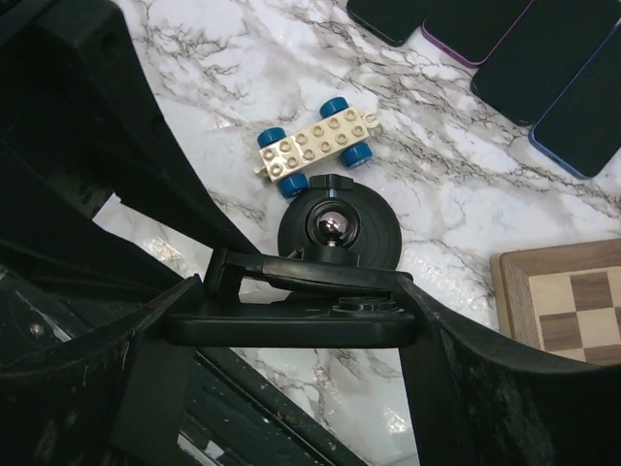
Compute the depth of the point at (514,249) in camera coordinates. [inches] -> 13.6 in.
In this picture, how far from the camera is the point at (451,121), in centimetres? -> 35.9 cm.
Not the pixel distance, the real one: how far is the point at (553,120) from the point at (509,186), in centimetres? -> 7.2 cm.
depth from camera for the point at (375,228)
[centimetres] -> 33.4 cm.
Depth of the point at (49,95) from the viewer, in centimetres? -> 10.7 cm.
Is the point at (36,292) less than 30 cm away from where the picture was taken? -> Nope.
